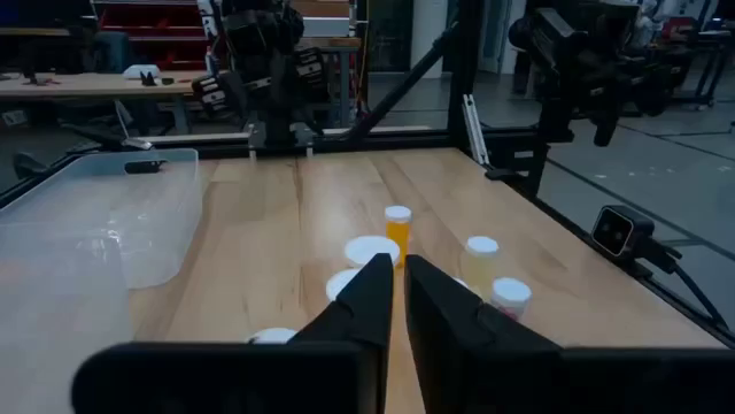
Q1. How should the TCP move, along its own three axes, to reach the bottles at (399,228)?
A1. Right: 0.7 inches, then down: 3.4 inches, then forward: 9.5 inches

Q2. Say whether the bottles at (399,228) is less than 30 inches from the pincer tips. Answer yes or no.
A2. Yes

